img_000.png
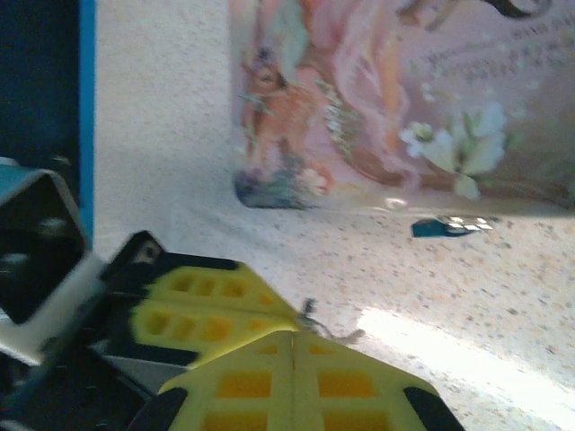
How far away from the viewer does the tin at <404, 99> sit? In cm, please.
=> The z-distance from the camera to the tin at <404, 99> is 13.6 cm.
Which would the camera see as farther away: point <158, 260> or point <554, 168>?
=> Measured from the camera, the farther of point <158, 260> and point <554, 168> is point <158, 260>.
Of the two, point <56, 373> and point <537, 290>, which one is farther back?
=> Comparing how far point <56, 373> and point <537, 290> are from the camera, the farther is point <537, 290>.
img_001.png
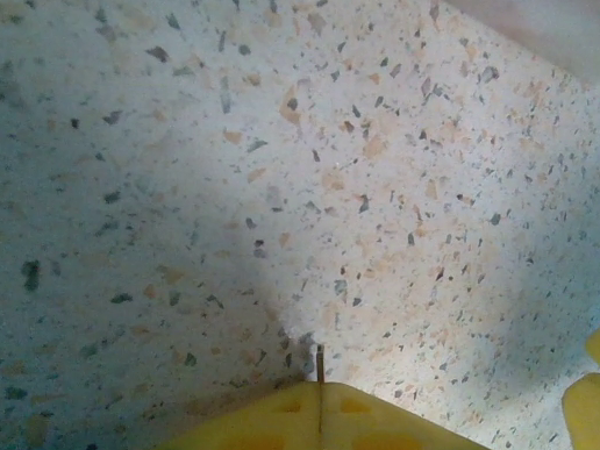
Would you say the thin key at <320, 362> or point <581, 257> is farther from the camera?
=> Comparing how far the thin key at <320, 362> and point <581, 257> are from the camera, the farther is point <581, 257>.
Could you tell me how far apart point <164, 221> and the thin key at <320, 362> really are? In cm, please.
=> The direct distance between point <164, 221> and the thin key at <320, 362> works out to 4.4 cm.
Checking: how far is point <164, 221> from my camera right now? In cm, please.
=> Seen from the camera, point <164, 221> lies at a depth of 7.1 cm.
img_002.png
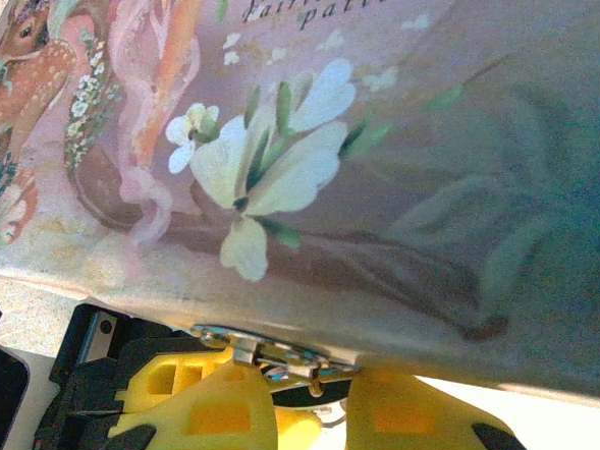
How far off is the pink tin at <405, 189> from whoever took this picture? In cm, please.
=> The pink tin at <405, 189> lies at roughly 5.9 cm from the camera.
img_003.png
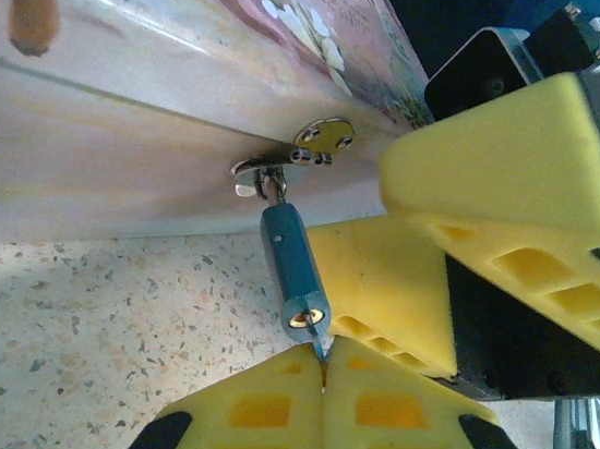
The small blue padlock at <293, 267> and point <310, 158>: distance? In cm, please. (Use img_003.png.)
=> A string stretched from the small blue padlock at <293, 267> to point <310, 158> would measure 3.6 cm.
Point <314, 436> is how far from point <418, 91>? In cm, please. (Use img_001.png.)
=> In the real scene, point <418, 91> and point <314, 436> are separated by 6.8 cm, point to point.
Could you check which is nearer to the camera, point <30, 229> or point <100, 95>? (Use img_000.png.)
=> Looking at point <30, 229> and point <100, 95>, what sits nearer the lens is point <30, 229>.
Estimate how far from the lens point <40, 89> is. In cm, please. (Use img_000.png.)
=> Along the camera's viewing axis, point <40, 89> is 53.6 cm out.
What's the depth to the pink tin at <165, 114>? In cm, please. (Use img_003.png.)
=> Measured from the camera, the pink tin at <165, 114> is 7.9 cm away.
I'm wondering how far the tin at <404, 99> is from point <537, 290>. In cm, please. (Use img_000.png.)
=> From point <537, 290> to the tin at <404, 99> it is 13.0 cm.
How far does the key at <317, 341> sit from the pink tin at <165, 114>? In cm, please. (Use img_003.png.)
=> From the pink tin at <165, 114> to the key at <317, 341> it is 5.4 cm.
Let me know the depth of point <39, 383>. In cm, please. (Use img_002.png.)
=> Point <39, 383> lies at roughly 14.6 cm from the camera.
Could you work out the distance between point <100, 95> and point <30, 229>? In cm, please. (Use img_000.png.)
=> The real-world distance between point <100, 95> and point <30, 229> is approximately 46.2 cm.
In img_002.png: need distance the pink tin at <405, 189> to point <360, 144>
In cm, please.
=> The real-world distance between the pink tin at <405, 189> and point <360, 144> is approximately 1.1 cm.
